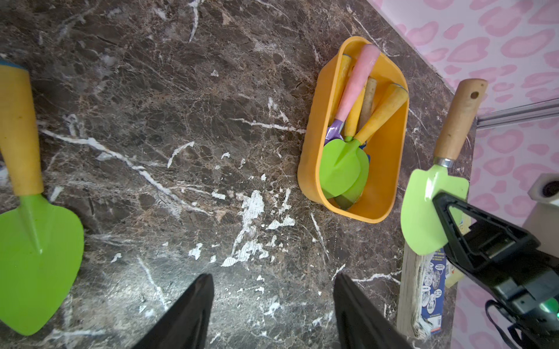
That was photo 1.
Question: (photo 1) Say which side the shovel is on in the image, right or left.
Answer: right

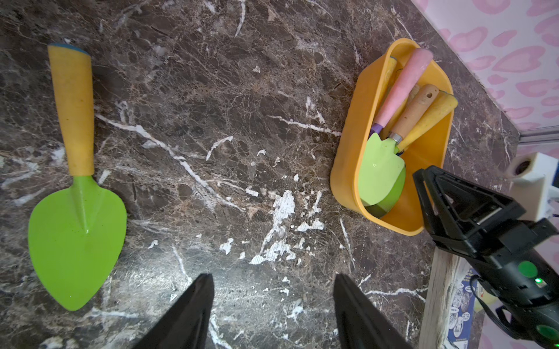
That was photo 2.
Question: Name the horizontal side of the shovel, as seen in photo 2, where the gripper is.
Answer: right

